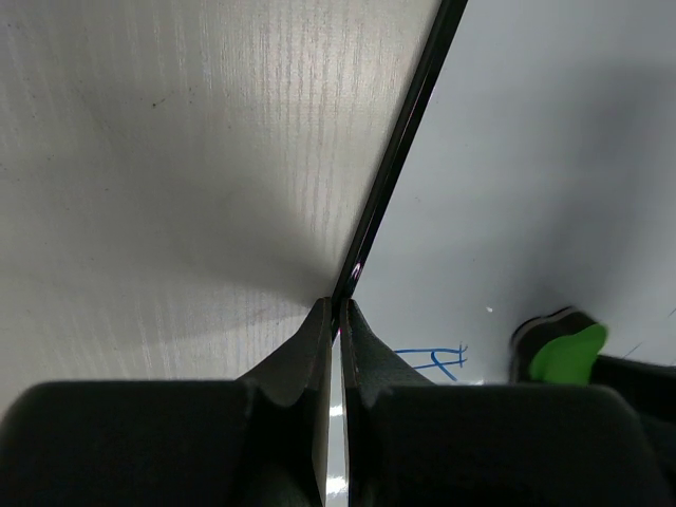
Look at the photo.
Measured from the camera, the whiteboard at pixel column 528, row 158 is 147 millimetres away.
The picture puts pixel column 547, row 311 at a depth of 193 millimetres.
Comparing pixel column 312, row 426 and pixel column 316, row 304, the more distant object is pixel column 316, row 304.
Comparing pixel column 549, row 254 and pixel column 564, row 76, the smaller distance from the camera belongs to pixel column 564, row 76.
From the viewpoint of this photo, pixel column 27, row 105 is 95 millimetres away.
